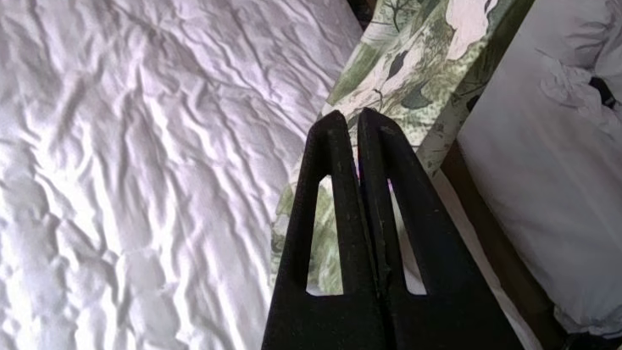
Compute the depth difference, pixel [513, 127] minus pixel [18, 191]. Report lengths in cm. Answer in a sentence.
Subtracting the depth of pixel [18, 191] from that of pixel [513, 127] gives 84.7 cm.

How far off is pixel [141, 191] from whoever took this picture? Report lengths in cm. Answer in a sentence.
The depth of pixel [141, 191] is 78.9 cm.

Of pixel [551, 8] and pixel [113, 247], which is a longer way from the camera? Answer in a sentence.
As for pixel [551, 8] and pixel [113, 247], the farther away is pixel [551, 8].

